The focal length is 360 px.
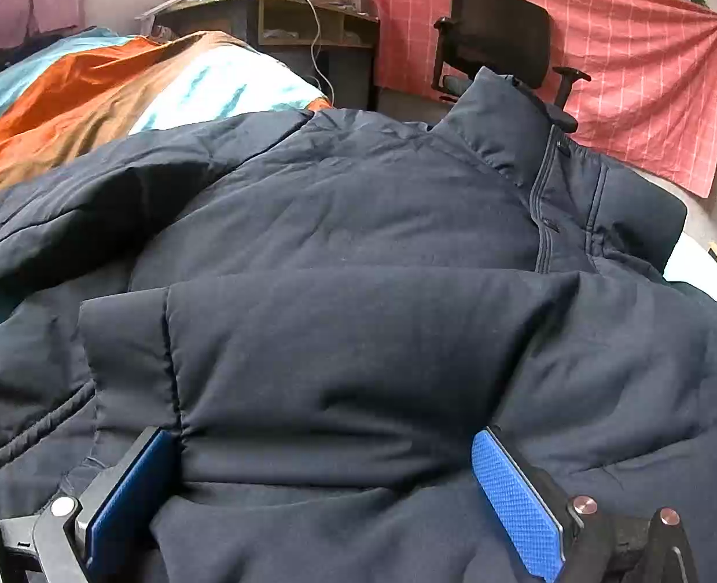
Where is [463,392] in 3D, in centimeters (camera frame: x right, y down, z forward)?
(3.2, 2.9, 10.1)

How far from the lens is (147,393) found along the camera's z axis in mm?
90

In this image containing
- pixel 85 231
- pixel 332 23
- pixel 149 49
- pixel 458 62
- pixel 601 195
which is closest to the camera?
pixel 85 231

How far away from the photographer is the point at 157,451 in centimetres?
7.7

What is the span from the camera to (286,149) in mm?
203

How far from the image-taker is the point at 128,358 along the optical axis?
0.089m

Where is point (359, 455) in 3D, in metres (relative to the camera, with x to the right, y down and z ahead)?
(0.001, 0.044, 0.090)

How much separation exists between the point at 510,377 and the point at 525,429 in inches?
0.71

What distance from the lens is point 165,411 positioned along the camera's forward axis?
9.0 cm

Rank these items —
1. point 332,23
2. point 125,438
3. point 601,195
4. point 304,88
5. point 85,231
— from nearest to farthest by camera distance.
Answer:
point 125,438
point 85,231
point 601,195
point 304,88
point 332,23

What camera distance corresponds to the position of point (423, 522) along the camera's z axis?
0.080 m

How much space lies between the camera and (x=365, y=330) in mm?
96

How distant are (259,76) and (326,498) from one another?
1.437 feet

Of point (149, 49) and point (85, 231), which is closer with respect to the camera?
point (85, 231)

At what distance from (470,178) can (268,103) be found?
0.244 metres

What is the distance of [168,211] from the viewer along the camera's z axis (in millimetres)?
167

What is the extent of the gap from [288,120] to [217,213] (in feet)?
0.381

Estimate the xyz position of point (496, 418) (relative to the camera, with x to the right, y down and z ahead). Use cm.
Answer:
(4.6, 4.0, 10.5)

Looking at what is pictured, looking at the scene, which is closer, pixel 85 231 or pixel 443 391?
pixel 443 391

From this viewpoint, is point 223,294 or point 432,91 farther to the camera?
point 432,91

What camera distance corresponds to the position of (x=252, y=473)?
0.278 feet

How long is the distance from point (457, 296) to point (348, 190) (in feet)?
0.300

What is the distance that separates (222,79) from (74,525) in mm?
443
